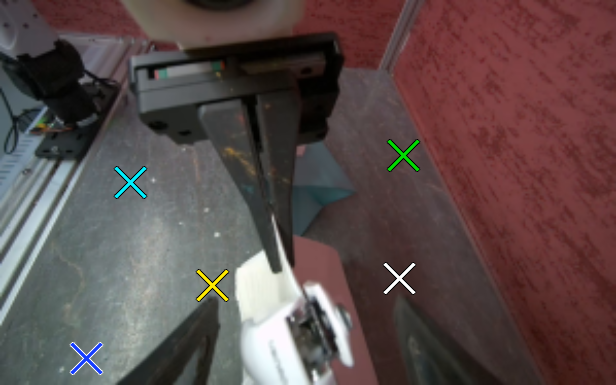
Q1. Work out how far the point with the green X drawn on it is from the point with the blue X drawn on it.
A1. 621 mm

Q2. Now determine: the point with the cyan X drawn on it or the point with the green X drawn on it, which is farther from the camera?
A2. the point with the green X drawn on it

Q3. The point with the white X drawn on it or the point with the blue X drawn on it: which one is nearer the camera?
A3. the point with the blue X drawn on it

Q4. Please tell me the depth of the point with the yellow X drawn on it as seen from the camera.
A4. 321 mm

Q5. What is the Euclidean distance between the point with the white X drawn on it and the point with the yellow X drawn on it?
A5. 301 mm

